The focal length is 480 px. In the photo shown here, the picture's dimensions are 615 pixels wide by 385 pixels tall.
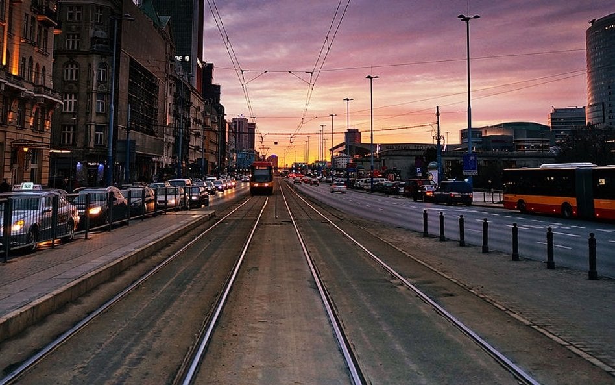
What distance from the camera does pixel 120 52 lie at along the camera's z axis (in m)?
54.8

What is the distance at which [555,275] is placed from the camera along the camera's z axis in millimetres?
10117

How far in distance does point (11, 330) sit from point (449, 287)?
7041mm

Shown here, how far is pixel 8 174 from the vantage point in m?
34.1

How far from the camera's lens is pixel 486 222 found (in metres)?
13.6

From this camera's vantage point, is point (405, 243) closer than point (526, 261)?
No

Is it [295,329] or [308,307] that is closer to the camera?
[295,329]

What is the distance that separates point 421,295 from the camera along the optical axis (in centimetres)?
821

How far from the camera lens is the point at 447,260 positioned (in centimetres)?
1220

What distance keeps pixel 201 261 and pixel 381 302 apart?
555 cm

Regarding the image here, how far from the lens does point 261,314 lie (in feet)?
22.8

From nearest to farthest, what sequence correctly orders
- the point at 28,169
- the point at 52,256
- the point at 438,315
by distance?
1. the point at 438,315
2. the point at 52,256
3. the point at 28,169

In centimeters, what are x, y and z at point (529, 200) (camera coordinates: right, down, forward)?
(1394, 49, 2992)

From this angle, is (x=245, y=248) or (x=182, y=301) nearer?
(x=182, y=301)

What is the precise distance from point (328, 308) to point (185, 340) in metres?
2.36

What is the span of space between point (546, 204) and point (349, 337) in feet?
86.2

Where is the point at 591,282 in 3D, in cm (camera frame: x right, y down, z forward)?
(566, 178, 945)

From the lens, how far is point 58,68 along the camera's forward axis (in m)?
53.5

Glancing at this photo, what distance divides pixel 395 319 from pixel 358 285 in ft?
7.57

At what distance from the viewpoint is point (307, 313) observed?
7043 mm

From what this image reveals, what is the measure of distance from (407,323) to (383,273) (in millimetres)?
3807

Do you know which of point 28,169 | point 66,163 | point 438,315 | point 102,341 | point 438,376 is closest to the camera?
point 438,376

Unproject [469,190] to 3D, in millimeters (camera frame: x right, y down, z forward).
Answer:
(13425, -161, 39438)
